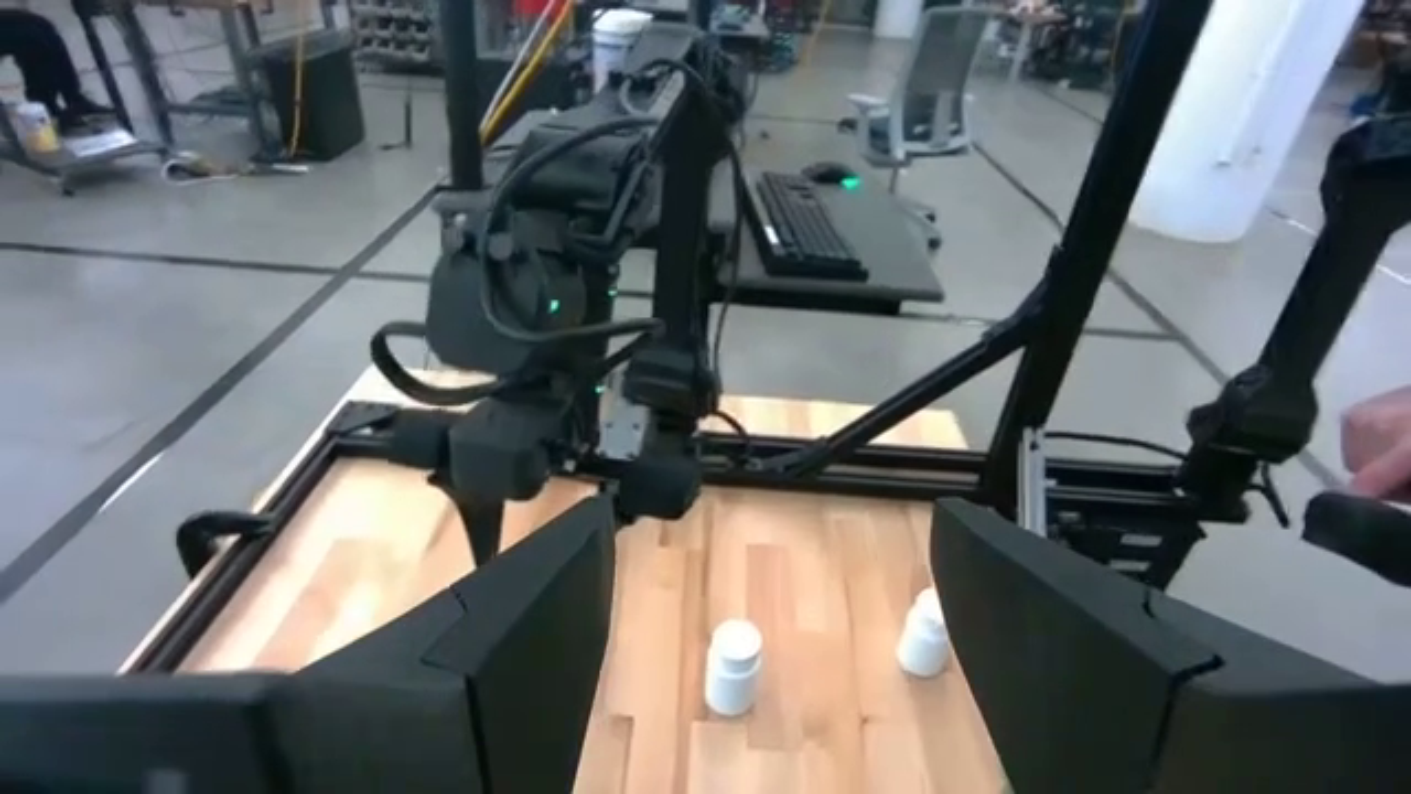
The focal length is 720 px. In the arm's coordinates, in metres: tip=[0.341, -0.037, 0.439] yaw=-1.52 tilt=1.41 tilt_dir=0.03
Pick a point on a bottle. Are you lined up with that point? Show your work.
Bottle: pixel (737, 640)
Going straight down, the gripper lands: below the picture
Offset right in the picture ~ 0.044 m
Offset up in the picture ~ 0.291 m
Picture right, in the arm's axes = (cos(yaw), sin(yaw)) = (cos(-1.52), sin(-1.52)) = (0.051, -0.999)
Picture up, in the arm's axes = (-sin(yaw), cos(yaw)) = (0.999, 0.051)
Move = offset right * picture right + offset up * picture up = 0.044 * (0.051, -0.999) + 0.291 * (0.999, 0.051) = (0.293, -0.029) m
Goal = tip + move = (0.341, -0.037) + (0.293, -0.029) = (0.634, -0.066) m
Length of the move = sqrt(0.293**2 + (-0.029)**2) = 0.294 m
Lined up (within 0.02 m)? 0.294 >= 0.02, so no
